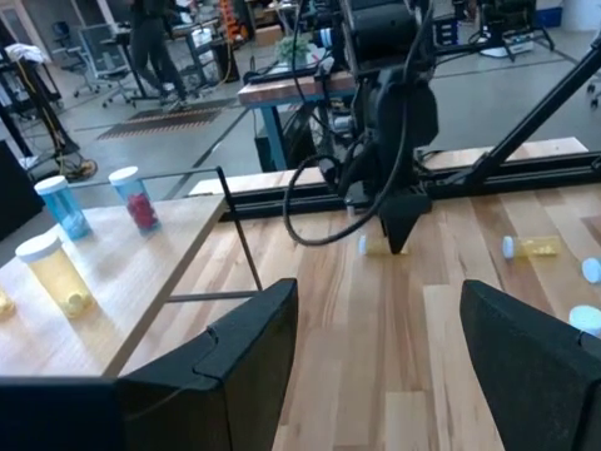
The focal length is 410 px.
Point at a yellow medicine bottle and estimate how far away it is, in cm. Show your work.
Location: (40, 252)
Opposite edges: (31, 239), (88, 309)
Apparent size = √((88 − 31)² + (309 − 239)²) = 90 px
Physical size ≈ 6.4 cm
Distance = focal length × physical size / apparent size = 410 × 6.4 / 90 = 29.2 cm
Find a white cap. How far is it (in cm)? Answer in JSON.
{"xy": [586, 318], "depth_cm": 32.8}
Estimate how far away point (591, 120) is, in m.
2.759
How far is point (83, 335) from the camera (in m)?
0.283
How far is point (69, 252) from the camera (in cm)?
38.9
